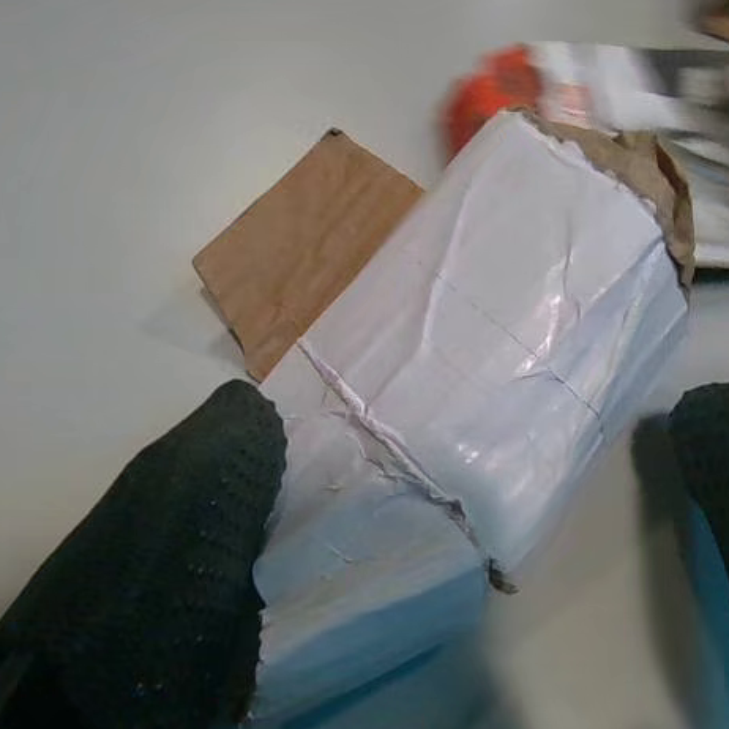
How wide is the white torn packet at 450,400 where the fingers would close on it (inches)? No need to be exact. Don't use digits. -> two inches
Give the depth of the white torn packet at 450,400 relative to the camera. (in inches) No need to be exact. Don't use digits. -> three inches
How far back from the lens is the brown cardboard scrap at 280,265 (inches)? No need to be exact. Don't use digits. -> five inches
